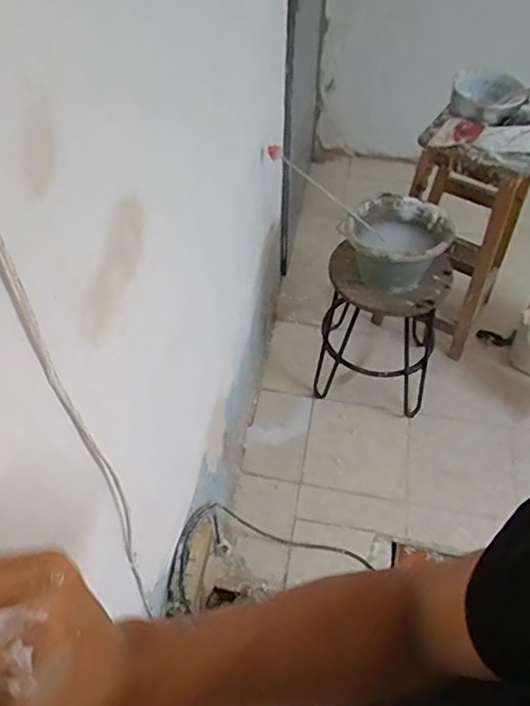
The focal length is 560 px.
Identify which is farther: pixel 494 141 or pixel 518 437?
pixel 518 437

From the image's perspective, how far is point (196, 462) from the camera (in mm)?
1085

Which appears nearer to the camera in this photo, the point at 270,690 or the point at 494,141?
the point at 270,690

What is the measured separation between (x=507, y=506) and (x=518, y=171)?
85.1cm

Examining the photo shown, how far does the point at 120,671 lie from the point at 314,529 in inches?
49.23

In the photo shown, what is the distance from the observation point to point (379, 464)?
5.045 feet

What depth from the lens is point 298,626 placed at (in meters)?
0.33

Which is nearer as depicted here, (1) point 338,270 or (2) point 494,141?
(2) point 494,141

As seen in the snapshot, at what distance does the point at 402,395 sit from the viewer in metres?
1.61

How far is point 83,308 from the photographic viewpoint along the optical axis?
53.8 cm

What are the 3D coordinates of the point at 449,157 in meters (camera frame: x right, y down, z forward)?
(0.431, -0.455, 1.297)

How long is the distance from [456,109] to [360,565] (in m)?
1.14

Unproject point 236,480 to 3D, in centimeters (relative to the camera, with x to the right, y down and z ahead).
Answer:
(-7.7, 34.4, 149.7)

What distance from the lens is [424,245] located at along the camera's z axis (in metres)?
1.31

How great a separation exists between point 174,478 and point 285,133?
0.93 m

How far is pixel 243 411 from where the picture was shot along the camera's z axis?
153.9 cm

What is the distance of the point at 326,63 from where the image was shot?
1.95 meters

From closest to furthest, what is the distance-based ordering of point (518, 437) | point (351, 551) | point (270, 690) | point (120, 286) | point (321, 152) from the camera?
point (270, 690)
point (120, 286)
point (351, 551)
point (518, 437)
point (321, 152)

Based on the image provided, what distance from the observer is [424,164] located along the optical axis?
139.2 centimetres

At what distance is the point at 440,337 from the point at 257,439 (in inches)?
25.31

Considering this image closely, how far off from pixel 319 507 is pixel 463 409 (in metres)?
0.53

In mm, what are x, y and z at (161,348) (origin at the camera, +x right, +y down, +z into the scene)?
(-189, -8, 1020)

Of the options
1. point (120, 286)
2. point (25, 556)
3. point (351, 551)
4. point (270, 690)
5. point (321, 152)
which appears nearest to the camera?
point (25, 556)
